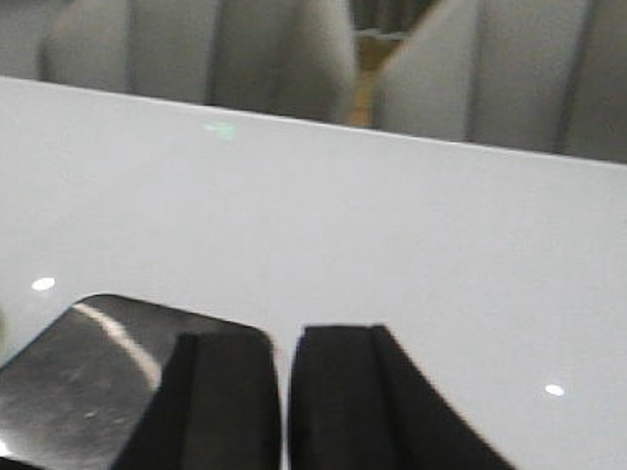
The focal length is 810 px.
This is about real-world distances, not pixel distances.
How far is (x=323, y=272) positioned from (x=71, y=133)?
39.1 centimetres

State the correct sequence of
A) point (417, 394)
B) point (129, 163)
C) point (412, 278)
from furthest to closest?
point (129, 163) → point (412, 278) → point (417, 394)

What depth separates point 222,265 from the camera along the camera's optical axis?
0.637m

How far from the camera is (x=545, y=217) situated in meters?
0.730

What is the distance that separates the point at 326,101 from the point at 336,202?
395 mm

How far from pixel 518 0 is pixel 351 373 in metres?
1.091

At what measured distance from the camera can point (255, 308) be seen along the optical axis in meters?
0.585

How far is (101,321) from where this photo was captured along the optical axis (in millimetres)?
496

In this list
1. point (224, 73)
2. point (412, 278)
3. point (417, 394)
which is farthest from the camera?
point (224, 73)

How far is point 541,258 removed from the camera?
667mm

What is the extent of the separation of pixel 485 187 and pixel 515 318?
0.221 m

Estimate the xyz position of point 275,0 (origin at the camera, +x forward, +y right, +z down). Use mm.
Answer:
(1180, -56, -346)

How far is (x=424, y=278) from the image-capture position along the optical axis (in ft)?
2.071

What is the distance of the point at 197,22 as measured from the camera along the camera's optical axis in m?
1.238

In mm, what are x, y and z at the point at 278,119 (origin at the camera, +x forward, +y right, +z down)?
(932, -40, -133)

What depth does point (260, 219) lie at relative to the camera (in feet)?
2.322

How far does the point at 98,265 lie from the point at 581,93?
29.22 inches

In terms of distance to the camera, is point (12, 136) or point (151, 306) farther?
point (12, 136)

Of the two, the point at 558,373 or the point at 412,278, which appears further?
the point at 412,278

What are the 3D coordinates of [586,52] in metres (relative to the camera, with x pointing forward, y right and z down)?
(1.099, 0.363, -0.245)

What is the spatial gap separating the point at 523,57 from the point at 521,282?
569mm

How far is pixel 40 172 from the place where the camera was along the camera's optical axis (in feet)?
2.560
